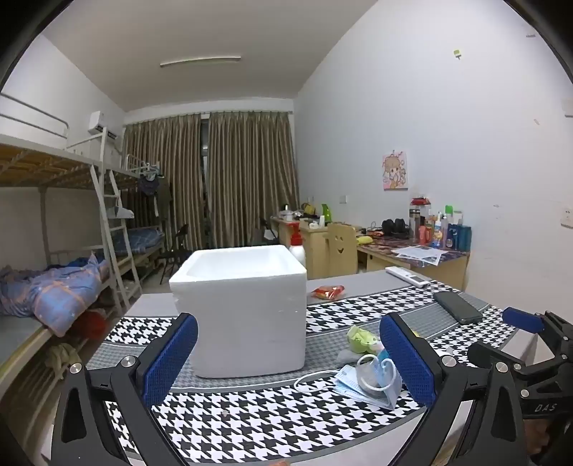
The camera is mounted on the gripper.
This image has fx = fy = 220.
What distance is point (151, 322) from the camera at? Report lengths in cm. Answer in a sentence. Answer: It's 43 centimeters away.
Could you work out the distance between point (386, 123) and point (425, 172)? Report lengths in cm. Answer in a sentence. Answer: They're about 62 centimeters apart.
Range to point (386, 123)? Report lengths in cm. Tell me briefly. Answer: Roughly 154 centimeters.
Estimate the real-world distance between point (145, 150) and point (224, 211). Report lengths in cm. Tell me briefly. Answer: 202 centimeters or so.
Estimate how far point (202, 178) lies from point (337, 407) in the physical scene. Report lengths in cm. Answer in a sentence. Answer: It's about 409 centimeters.
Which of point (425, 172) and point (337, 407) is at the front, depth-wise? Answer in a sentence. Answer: Point (337, 407) is nearer.
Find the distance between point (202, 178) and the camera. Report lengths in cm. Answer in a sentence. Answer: I'd say 367 centimeters.
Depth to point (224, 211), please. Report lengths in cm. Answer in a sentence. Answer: I'd estimate 377 centimeters.
